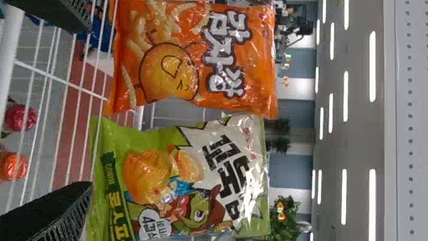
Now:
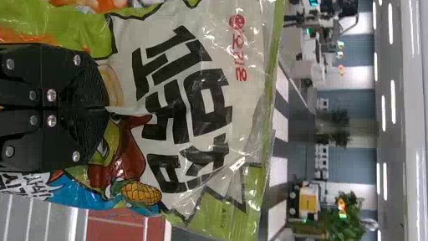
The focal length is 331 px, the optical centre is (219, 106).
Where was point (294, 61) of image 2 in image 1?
hidden
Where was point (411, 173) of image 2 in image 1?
[387, 159]
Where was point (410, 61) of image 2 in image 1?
[388, 87]
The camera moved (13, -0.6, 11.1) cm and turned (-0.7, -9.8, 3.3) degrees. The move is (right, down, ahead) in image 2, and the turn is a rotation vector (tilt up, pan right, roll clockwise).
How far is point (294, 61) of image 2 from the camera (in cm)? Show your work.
Match in image 1: hidden, so can't triangulate
Depth by eye: about 629.2 cm
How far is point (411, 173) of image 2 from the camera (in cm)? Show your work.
Match in image 1: (387, 159)
Lens distortion: small
Corrected for the turn = (387, 159) rotated by (0.7, 9.8, -3.3) degrees = (469, 148)
Shift in x = 469 - 411 = 58 px
Pixels from centre = 469 - 219 = 250 px
Depth = (focal length * move right - pixels from centre * move ahead) / shift = (331 * 13 - 250 * 11.1) / 58 = (4303 - 2775) / 58 = 1528 / 58 = 26.3 cm
